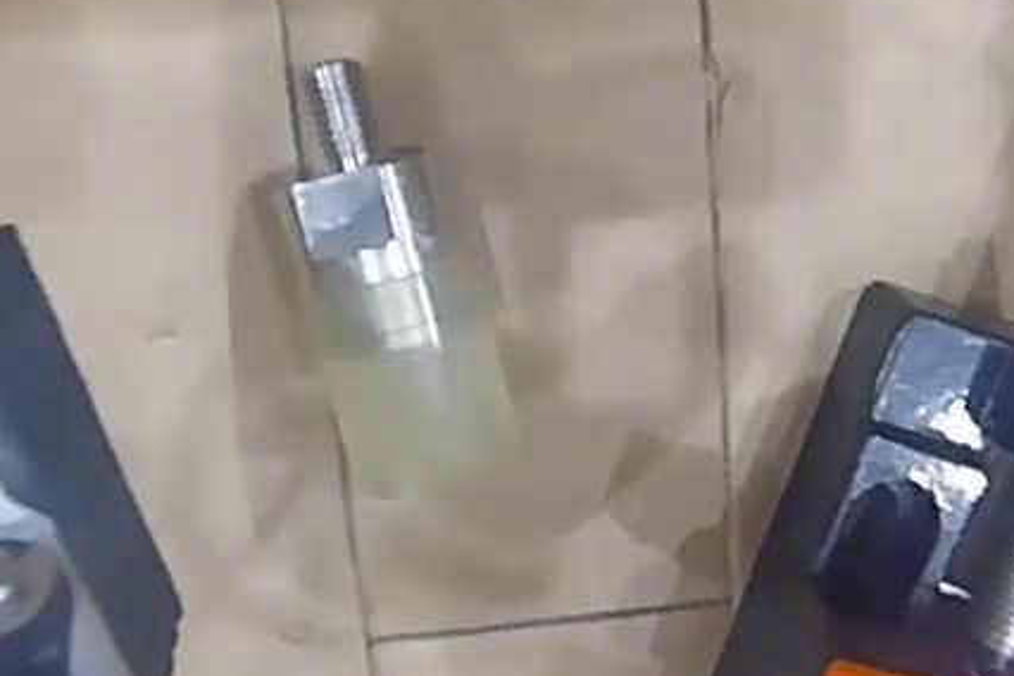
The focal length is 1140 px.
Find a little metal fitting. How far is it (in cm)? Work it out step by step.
Pixel: (393, 286)
Endpoints: (359, 68), (434, 480)
Apparent span = √((434 - 359)² + (480 - 68)²) = 419 px
True span ≈ 6.3 cm
Distance from the camera = focal length · true span / apparent span = 1140 · 6.3 / 419 = 17.1 cm
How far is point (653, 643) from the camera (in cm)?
19.4
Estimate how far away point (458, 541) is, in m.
0.186
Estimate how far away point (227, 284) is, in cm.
17.3
